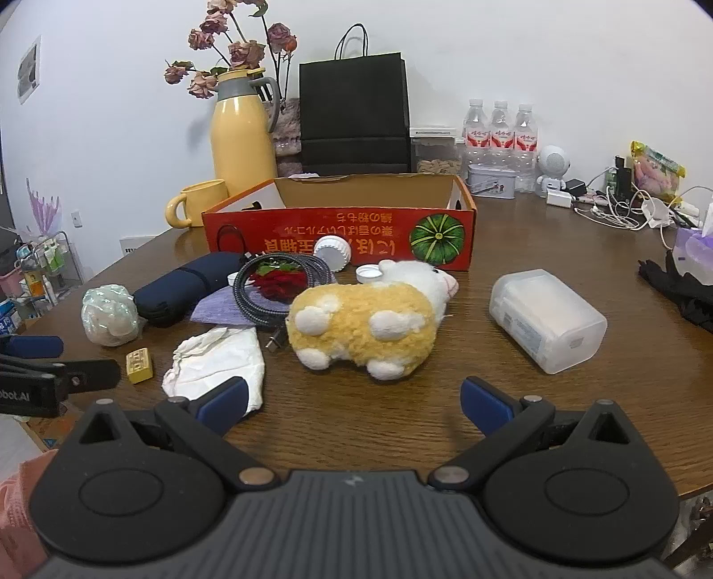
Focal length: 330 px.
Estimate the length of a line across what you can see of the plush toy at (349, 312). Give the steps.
True size ~ 9.6 cm
Endpoints: (291, 304), (437, 326)
Apparent size = sqrt((437 - 291)**2 + (326 - 304)**2) = 148 px
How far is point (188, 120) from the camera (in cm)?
86.2
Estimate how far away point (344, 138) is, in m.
0.703
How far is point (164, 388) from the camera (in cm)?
20.8
